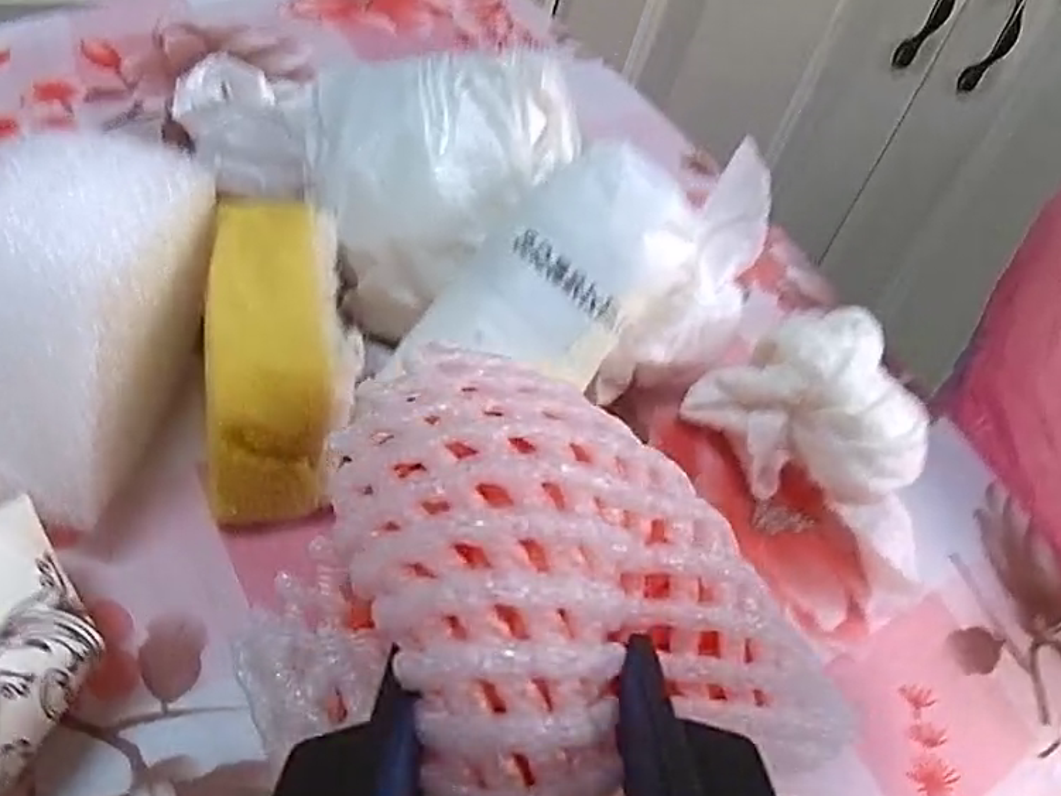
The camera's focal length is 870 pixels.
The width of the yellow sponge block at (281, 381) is three centimetres.
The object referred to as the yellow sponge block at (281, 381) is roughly seven centimetres long.
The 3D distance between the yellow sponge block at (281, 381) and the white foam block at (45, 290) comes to five centimetres.
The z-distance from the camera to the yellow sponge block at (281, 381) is sixteen centimetres.
